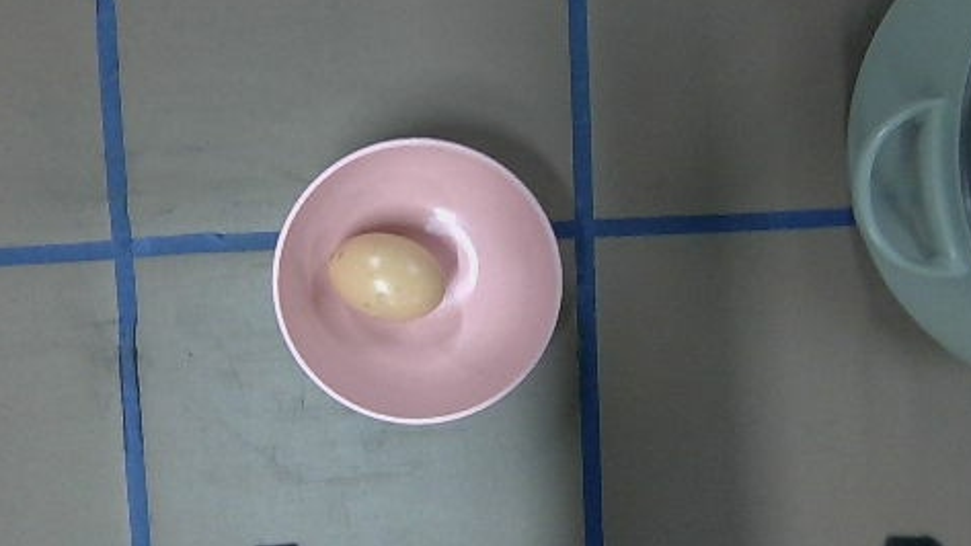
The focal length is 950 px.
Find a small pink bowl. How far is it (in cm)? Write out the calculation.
Pixel: (434, 368)
Edges: (274, 282), (561, 282)
Span in the image = 561 - 274 = 287 px
Physical span: about 13.5 cm
Distance = focal length * physical span / span in the image = 950 * 13.5 / 287 = 44.7 cm
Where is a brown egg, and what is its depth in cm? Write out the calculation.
Pixel: (384, 276)
Edges: (337, 250), (438, 301)
Span in the image = sqrt((438 - 337)^2 + (301 - 250)^2) = 113 px
Physical span: about 5.6 cm
Distance = focal length * physical span / span in the image = 950 * 5.6 / 113 = 47.1 cm
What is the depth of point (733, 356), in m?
0.504
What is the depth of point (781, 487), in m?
0.509
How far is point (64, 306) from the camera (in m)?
0.497
